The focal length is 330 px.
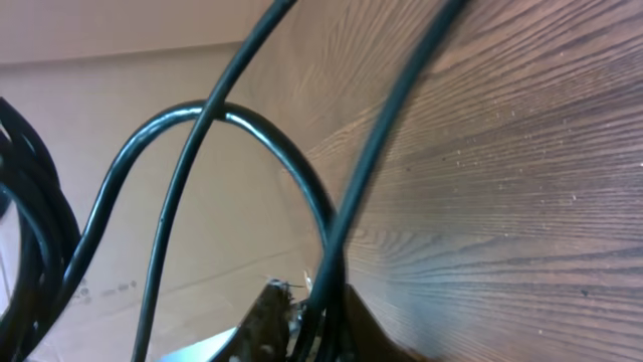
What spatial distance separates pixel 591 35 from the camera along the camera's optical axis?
0.601ft

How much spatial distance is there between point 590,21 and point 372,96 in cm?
23.5

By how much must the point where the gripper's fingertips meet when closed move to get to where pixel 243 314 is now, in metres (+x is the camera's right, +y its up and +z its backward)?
(-0.210, -0.342, -0.813)

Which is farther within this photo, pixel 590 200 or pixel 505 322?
pixel 505 322

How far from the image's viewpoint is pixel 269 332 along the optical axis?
0.065 meters

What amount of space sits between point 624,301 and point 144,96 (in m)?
0.968

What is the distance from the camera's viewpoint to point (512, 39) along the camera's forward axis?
0.735 feet

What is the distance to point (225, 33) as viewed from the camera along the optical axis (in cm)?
85.5

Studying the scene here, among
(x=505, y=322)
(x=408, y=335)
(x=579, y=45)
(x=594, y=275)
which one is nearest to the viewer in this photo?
(x=579, y=45)

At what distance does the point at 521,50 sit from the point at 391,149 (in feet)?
0.618

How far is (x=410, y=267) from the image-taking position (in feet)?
1.396

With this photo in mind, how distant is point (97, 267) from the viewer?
803 mm

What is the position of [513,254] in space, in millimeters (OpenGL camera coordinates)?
(163, -63, -271)

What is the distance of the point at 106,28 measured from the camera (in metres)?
0.704

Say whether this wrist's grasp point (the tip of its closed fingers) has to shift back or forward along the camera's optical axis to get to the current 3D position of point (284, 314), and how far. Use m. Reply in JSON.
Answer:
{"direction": "back", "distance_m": 0.021}

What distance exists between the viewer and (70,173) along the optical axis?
78.5 centimetres

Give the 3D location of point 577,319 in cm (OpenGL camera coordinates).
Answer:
(18.8, -10.2, -23.6)

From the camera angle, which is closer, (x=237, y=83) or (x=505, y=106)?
(x=505, y=106)

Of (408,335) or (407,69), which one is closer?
(407,69)

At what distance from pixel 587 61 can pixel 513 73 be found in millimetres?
46

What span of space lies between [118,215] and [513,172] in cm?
87.3

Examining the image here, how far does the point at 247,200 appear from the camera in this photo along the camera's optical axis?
0.938 metres

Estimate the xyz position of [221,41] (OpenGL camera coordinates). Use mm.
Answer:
(-267, 377, -892)

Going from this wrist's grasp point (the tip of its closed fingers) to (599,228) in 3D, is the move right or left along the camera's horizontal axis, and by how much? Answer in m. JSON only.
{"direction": "right", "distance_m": 0.179}

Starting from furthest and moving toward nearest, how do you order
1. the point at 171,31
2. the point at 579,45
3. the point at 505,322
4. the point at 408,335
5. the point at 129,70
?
the point at 129,70, the point at 171,31, the point at 408,335, the point at 505,322, the point at 579,45

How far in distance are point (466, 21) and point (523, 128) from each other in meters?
0.094

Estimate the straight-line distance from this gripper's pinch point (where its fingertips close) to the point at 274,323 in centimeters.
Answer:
2.8
